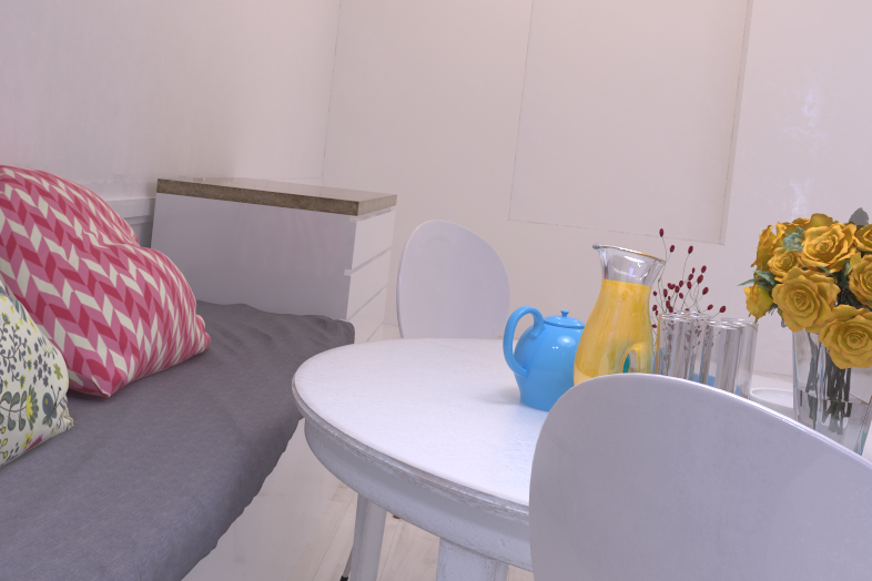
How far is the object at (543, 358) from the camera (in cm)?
150.7
